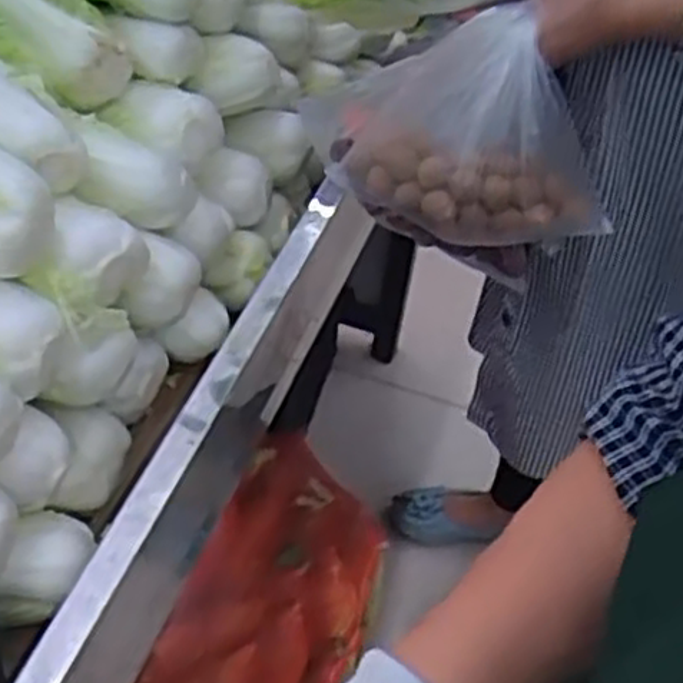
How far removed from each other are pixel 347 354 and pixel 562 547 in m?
1.378

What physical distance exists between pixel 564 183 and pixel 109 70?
1.187 ft

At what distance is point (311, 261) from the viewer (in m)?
0.862

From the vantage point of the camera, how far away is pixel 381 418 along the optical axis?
1644 mm

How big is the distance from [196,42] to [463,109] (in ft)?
0.828

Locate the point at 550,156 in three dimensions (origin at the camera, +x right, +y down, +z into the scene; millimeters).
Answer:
(156, -138, 714)

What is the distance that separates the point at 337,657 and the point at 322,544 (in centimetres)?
13.1

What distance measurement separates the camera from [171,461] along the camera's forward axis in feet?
2.250

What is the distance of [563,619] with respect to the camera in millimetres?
376

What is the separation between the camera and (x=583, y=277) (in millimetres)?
864

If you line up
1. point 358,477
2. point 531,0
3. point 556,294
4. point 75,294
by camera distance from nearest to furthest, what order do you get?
point 75,294 < point 531,0 < point 556,294 < point 358,477

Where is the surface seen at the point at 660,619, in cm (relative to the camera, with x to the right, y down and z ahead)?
(8.7, 7.6, 26.8)

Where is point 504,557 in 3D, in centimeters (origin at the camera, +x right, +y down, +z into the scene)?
(6.6, 8.7, 39.7)

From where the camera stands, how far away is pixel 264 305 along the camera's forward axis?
0.801 metres

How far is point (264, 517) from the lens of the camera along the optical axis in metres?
1.227

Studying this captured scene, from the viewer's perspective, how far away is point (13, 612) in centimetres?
62.7

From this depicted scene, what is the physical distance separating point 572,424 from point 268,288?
0.347 meters

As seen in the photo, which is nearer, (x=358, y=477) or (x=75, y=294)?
(x=75, y=294)

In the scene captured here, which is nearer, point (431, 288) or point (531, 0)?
point (531, 0)

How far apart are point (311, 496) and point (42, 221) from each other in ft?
2.361

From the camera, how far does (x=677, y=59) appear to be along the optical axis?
2.218ft

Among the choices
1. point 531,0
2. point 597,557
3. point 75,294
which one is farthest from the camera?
point 531,0
